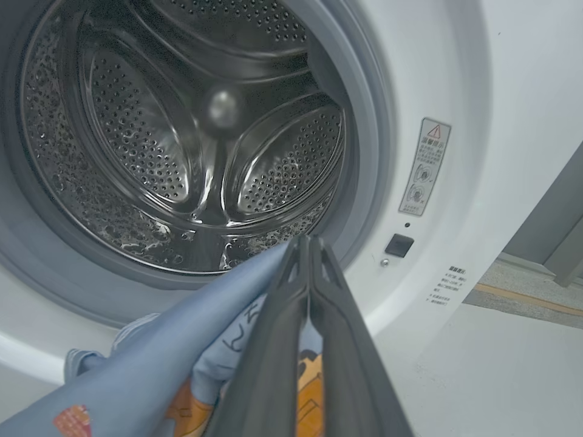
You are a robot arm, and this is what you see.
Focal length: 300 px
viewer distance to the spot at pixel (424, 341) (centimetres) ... 33.5
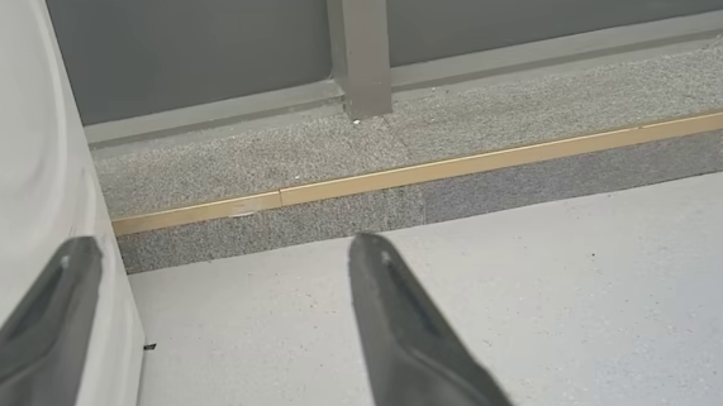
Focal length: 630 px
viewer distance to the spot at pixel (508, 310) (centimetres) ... 98.2
